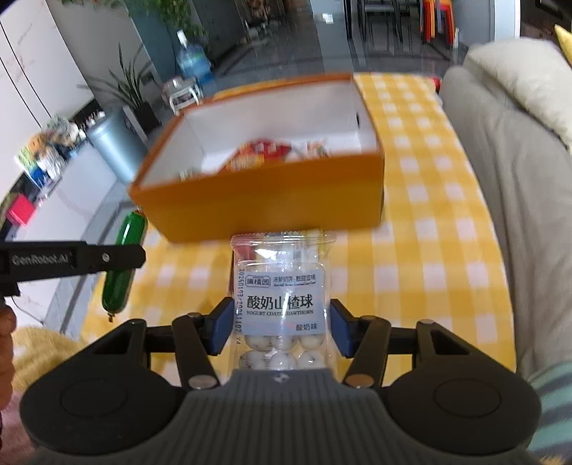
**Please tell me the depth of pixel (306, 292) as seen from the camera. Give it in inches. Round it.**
approximately 5 inches

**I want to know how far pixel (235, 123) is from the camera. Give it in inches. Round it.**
approximately 17 inches

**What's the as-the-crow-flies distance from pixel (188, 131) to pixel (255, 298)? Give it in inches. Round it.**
approximately 15 inches

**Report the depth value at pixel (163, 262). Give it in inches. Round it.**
approximately 14 inches

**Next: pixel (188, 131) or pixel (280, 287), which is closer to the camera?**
pixel (280, 287)

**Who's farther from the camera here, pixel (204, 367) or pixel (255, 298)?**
pixel (255, 298)

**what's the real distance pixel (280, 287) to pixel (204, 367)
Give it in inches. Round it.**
approximately 3 inches

